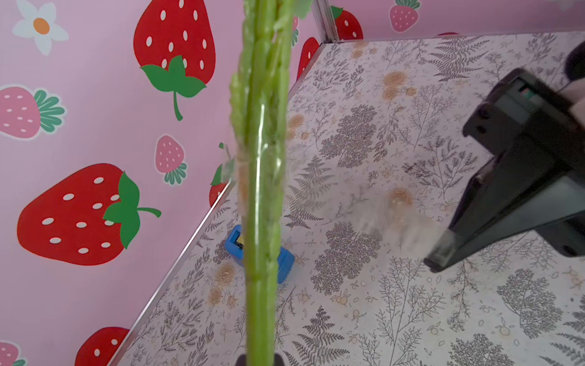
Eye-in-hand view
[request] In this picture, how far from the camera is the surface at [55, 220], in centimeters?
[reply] roughly 41.0 cm
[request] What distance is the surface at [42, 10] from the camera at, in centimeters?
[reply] roughly 36.0 cm
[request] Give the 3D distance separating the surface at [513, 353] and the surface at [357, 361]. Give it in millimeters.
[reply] roughly 172 mm
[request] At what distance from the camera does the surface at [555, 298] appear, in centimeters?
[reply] roughly 37.4 cm
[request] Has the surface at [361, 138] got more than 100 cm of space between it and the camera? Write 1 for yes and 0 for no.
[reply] 0
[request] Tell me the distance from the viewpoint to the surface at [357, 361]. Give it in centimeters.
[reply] roughly 40.5 cm
